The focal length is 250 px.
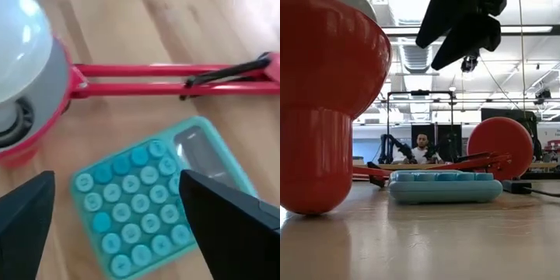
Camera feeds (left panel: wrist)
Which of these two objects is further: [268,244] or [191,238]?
[191,238]

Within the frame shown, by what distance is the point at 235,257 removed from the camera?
0.259 ft

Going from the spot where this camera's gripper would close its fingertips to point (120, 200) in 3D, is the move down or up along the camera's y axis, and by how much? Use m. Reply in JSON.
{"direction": "down", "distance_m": 0.039}

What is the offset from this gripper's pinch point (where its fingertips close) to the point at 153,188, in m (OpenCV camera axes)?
(0.018, 0.027, 0.132)

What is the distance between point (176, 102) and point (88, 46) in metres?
0.13

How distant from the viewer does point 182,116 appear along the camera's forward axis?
295 millimetres

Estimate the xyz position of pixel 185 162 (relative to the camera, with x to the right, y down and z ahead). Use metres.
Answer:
(0.043, 0.022, 0.255)

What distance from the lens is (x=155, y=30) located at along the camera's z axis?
0.33 m

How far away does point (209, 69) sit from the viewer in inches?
11.40

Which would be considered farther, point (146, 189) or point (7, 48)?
point (146, 189)

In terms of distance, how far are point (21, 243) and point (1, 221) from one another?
0.035ft

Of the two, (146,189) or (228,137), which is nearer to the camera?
(146,189)

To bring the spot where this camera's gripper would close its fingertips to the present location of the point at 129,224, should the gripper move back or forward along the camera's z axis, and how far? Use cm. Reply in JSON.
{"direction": "forward", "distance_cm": 11.8}

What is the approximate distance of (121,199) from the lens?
239mm

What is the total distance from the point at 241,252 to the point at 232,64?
290 mm

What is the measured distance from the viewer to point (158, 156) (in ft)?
0.82

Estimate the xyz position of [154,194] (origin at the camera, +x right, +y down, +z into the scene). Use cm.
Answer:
(1.2, 5.1, 23.9)

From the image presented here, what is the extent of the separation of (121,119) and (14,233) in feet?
0.76

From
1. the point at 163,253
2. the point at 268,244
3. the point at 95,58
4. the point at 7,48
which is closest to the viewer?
the point at 268,244

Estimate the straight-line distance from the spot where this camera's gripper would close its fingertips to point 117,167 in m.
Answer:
0.14

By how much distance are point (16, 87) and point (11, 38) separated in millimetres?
25

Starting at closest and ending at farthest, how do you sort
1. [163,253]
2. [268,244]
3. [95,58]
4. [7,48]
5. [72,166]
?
[268,244] → [7,48] → [163,253] → [72,166] → [95,58]

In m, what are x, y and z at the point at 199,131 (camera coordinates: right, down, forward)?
(0.058, -0.008, 0.267)

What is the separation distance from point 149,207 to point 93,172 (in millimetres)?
63

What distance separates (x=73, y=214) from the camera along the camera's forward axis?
247 mm

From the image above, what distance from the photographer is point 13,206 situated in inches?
2.62

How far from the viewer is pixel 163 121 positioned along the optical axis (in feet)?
0.95
